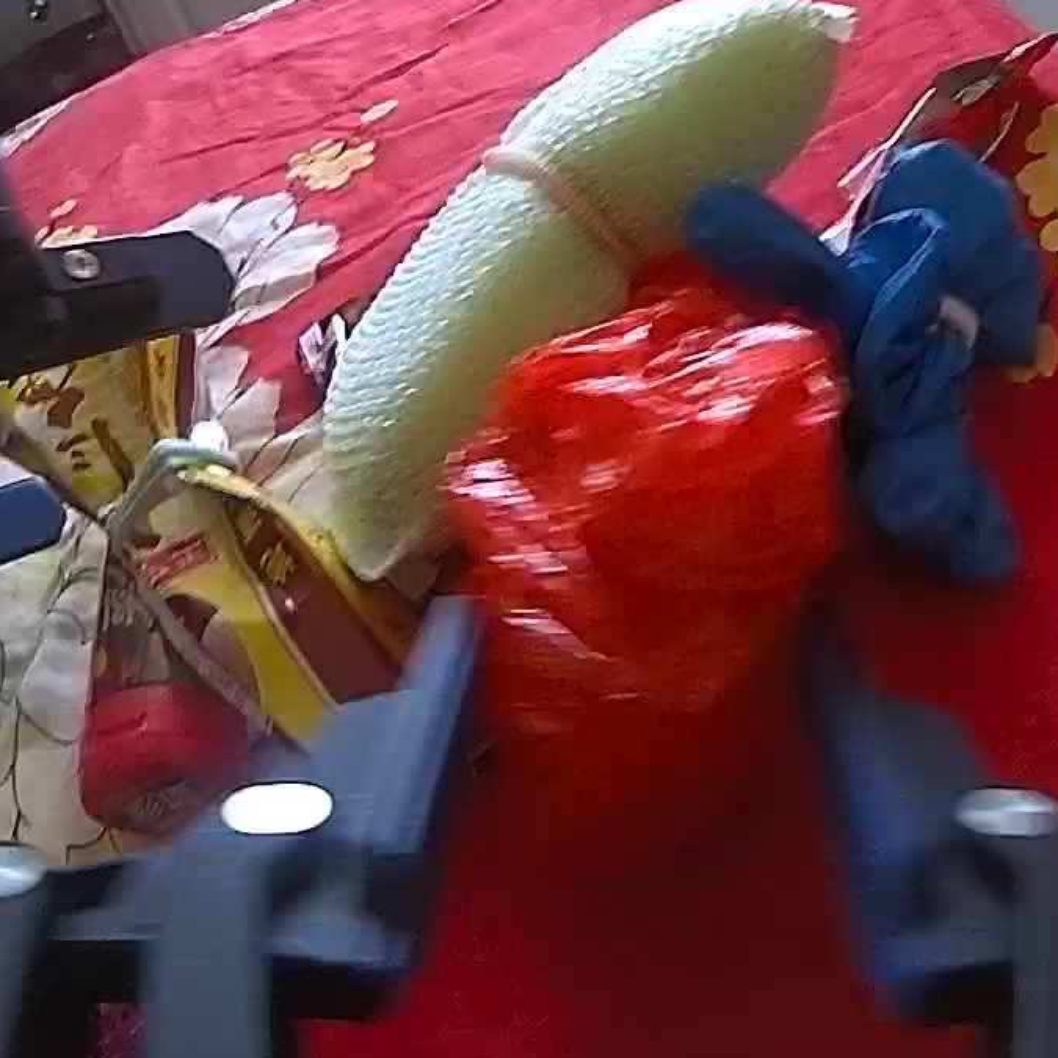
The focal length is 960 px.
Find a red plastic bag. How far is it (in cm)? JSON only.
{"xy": [644, 502], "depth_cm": 10.7}
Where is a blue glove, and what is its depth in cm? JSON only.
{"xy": [931, 290], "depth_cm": 16.1}
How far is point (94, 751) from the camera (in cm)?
14.5
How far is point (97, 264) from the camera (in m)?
0.134
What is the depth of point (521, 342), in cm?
15.2
